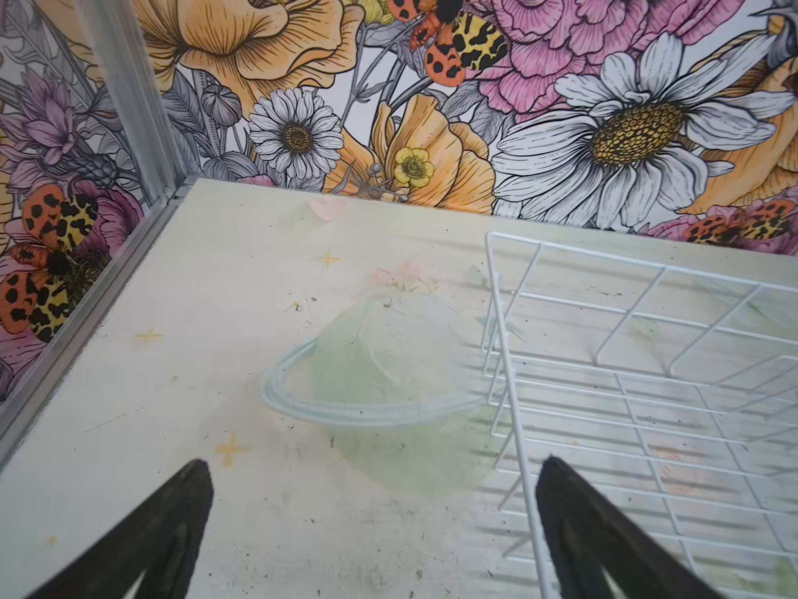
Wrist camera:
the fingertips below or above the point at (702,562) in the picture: Above.
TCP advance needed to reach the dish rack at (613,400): 18.6 cm.
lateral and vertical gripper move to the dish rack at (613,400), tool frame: Right: 23.7 cm; down: 15.3 cm.
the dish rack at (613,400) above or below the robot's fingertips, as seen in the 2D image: Above.
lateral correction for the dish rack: Right.
